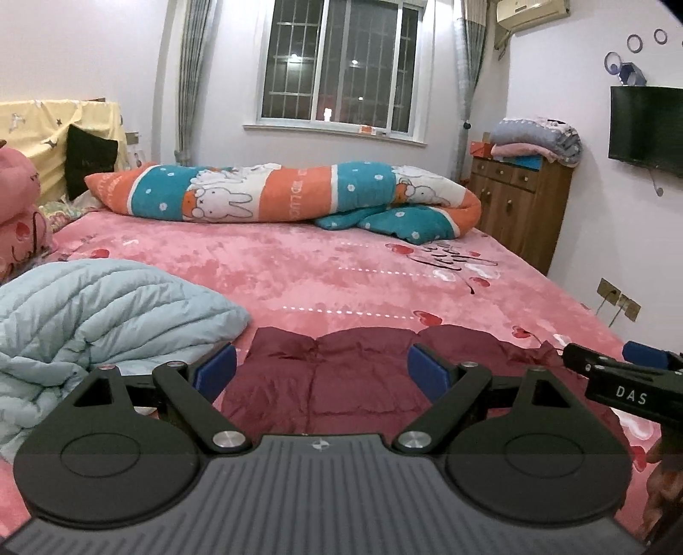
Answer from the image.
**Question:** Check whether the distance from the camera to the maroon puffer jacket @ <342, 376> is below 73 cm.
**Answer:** yes

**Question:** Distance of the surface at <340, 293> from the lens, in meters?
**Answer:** 0.585 m

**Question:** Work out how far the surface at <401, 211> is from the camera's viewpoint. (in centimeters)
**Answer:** 94.5 cm

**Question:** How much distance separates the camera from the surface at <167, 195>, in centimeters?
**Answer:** 88.0 cm

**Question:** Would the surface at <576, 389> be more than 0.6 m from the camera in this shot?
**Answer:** no

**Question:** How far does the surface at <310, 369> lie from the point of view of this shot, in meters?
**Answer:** 0.352 m

